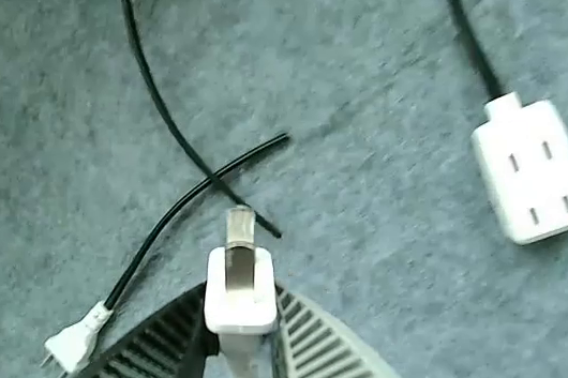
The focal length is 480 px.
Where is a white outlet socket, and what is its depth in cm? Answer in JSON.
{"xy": [535, 182], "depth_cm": 18.3}
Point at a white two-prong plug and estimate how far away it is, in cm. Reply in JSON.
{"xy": [240, 287], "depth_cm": 11.9}
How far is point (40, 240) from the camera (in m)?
0.26
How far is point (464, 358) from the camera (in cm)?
22.0
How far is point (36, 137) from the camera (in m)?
0.25
